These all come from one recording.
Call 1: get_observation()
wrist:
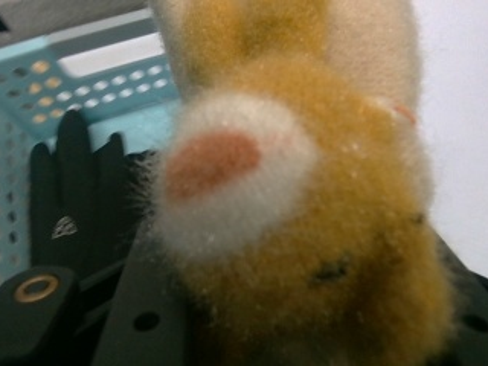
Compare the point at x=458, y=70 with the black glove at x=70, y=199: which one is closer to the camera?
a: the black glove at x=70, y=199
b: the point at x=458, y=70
a

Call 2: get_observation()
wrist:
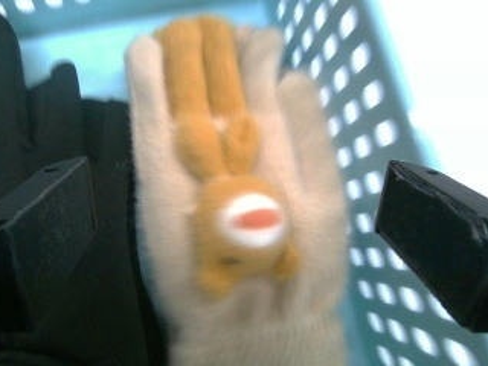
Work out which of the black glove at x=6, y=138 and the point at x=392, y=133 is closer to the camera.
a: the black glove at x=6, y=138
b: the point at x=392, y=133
b

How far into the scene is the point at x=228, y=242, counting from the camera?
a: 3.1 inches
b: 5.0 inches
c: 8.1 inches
b

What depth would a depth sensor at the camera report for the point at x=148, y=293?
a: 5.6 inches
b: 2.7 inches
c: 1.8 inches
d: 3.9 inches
a

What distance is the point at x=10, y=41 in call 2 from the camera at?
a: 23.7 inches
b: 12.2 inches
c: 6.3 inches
c

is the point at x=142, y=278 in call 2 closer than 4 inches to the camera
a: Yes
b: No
b

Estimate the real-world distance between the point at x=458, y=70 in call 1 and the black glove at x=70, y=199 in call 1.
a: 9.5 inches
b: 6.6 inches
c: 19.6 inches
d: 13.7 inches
d

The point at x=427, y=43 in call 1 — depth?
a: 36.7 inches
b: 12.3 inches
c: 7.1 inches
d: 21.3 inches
b

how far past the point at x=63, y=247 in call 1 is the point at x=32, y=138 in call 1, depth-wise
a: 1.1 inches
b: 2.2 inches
b

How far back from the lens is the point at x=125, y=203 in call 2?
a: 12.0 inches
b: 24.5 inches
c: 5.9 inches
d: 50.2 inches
c

